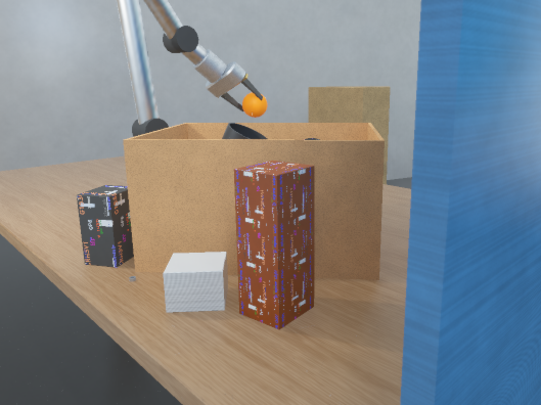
### The box at column 105, row 226 closer than 60 cm to the lens? Write 1 for yes and 0 for no.
0

### dist the spot at column 212, row 289 to the box at column 105, row 226? [centimeters] Answer in a sentence.
The actual distance between the spot at column 212, row 289 and the box at column 105, row 226 is close to 25.9 cm.

### What is the distance between the camera and the spot at column 320, row 273? [centimeters] Answer in a sentence.
The picture puts the spot at column 320, row 273 at a depth of 72.6 cm.

